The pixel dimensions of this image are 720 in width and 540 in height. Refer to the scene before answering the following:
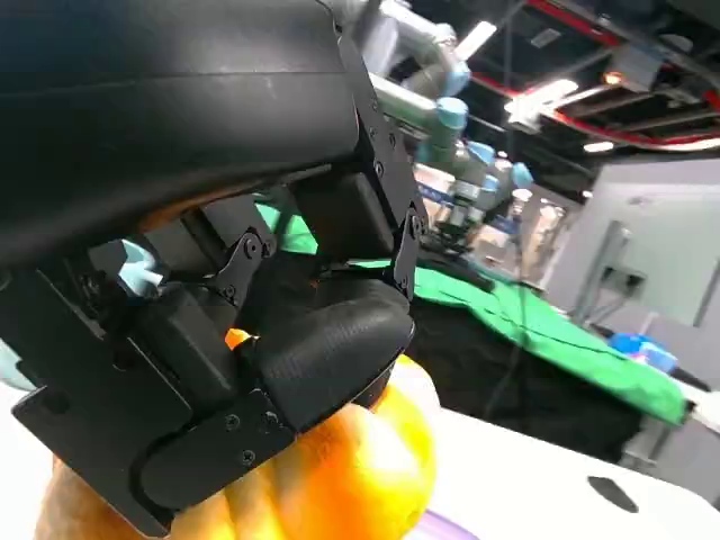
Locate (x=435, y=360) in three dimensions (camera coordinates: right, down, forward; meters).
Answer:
(0.113, 0.145, 0.720)

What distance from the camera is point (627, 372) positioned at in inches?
30.25

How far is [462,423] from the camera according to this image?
512 millimetres

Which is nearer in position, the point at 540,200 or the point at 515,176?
the point at 515,176

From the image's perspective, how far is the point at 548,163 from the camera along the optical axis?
585.9cm

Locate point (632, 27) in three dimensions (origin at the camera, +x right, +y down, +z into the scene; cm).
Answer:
(185.5, -170.6, 304.4)

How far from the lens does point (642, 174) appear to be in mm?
2501

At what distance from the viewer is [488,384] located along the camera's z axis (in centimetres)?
73.3

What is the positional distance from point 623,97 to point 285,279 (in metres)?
5.007

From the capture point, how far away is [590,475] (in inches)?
20.06

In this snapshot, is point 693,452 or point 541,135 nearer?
point 693,452

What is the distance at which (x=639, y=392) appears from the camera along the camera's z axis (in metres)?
0.747

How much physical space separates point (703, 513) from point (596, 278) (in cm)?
87.9

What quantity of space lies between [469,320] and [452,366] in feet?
0.265

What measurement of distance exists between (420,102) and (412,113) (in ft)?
0.098

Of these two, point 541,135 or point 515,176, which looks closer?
point 515,176

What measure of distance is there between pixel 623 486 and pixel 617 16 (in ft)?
11.559

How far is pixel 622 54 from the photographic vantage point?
10.982 feet

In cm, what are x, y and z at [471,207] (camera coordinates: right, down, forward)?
(27.5, -16.7, 115.4)

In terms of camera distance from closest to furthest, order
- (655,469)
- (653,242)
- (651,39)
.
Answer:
(655,469) → (653,242) → (651,39)

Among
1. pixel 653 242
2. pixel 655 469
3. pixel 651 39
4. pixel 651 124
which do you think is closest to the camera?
pixel 655 469

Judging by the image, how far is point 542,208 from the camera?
598.0cm

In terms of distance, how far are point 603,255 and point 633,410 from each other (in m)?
0.668
